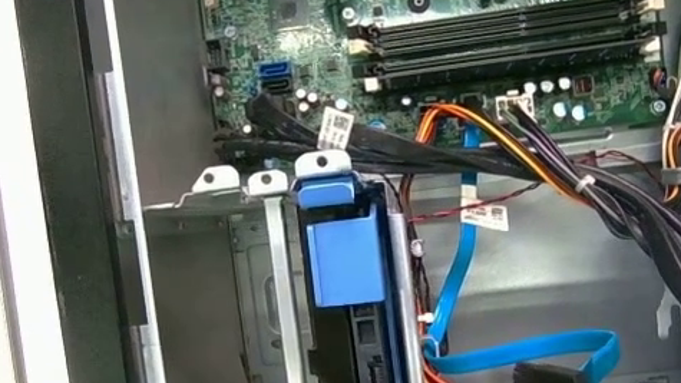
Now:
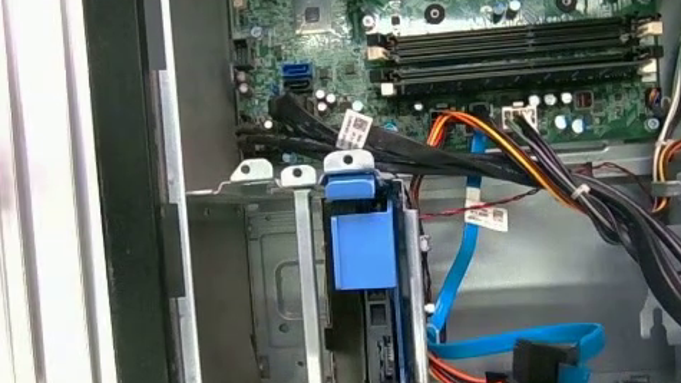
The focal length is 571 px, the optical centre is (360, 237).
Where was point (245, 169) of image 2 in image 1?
[209, 179]
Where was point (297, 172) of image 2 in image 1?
[266, 179]
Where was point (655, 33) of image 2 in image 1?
[657, 9]
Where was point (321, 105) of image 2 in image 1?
[303, 105]
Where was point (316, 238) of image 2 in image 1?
[292, 250]
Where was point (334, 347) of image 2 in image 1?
[320, 371]
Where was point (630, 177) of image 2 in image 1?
[637, 165]
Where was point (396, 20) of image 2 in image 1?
[378, 11]
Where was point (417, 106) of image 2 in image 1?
[405, 101]
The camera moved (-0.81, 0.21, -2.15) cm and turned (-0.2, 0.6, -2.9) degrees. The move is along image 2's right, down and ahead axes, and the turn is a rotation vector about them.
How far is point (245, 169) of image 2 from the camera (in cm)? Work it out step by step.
Same point in image 1: (209, 179)
Lens distortion: small
With the camera's turn undone = (209, 179) rotated by (0.2, -0.6, 2.9) degrees = (206, 169)
Disparity in x = 206 − 245 = -39 px
Pixels from centre = 206 − 360 = -154 px
Depth = (focal length × move right − pixels from centre × move ahead) ÷ disparity = (571 × (-0.81) − (-154) × (-2.15)) ÷ (-39) = (-462.51 − 331.1) ÷ (-39) = -793.61 ÷ (-39) = 20.3 cm
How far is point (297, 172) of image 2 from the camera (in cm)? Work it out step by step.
Same point in image 1: (266, 179)
Lens distortion: small
With the camera's turn undone = (266, 179) rotated by (0.2, -0.6, 2.9) degrees = (263, 172)
Disparity in x = 263 − 297 = -34 px
Pixels from centre = 263 − 360 = -97 px
Depth = (focal length × move right − pixels from centre × move ahead) ÷ disparity = (571 × (-0.81) − (-97) × (-2.15)) ÷ (-34) = (-462.51 − 208.55) ÷ (-34) = -671.06 ÷ (-34) = 19.7 cm
